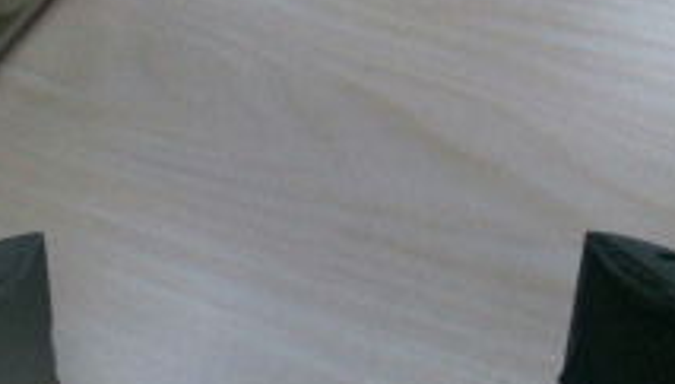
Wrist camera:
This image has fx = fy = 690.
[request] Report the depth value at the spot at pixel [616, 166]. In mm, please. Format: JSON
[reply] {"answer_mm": 167}
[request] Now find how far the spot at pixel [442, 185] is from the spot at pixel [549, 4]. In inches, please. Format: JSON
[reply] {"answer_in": 2.7}
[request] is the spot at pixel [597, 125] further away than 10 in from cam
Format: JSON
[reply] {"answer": false}
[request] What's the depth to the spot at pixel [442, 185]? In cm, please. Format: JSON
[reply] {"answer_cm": 16.1}
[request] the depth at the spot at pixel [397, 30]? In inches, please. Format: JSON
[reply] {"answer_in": 7.4}
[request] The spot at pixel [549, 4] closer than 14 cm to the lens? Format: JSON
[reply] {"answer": false}
